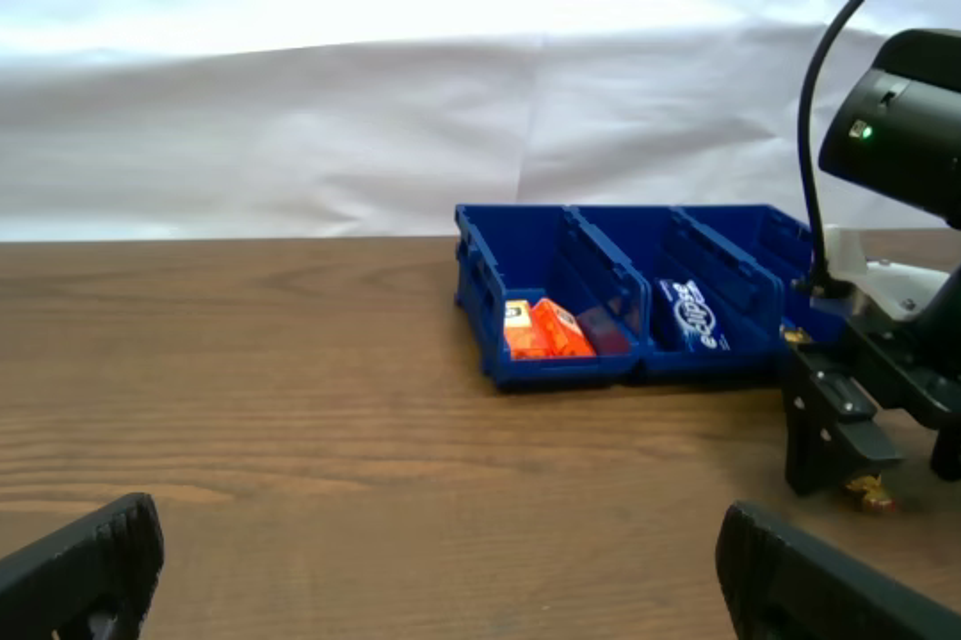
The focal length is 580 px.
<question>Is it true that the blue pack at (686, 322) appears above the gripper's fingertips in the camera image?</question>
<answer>Yes.</answer>
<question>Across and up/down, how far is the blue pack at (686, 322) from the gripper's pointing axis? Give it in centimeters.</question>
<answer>17.0 cm right, then 11.6 cm down.</answer>
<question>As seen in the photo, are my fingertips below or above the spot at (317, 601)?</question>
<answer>Above.</answer>
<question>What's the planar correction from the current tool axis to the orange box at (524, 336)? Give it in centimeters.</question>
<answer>4.9 cm right, then 11.8 cm down.</answer>
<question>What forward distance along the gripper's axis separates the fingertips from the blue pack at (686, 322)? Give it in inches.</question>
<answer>Approx. 12.5 in.</answer>
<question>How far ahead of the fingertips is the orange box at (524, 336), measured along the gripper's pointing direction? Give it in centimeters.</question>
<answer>Approx. 29.3 cm.</answer>
